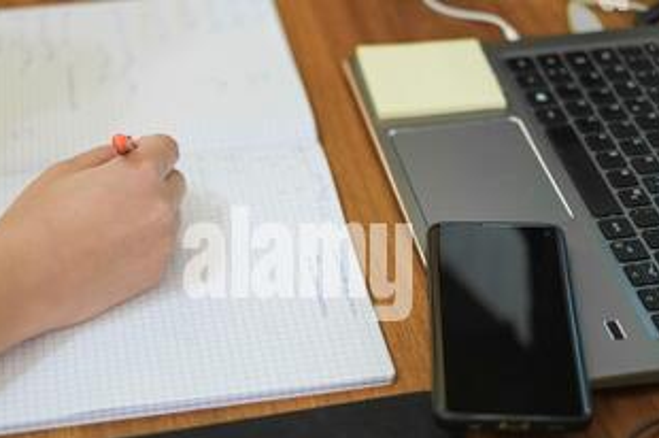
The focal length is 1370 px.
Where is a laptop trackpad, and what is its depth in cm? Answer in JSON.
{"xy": [477, 173], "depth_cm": 74.9}
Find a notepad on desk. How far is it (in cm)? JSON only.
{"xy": [430, 79], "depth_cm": 80.0}
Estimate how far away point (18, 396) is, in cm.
65.0
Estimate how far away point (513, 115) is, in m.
0.786
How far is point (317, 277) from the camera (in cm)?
70.6
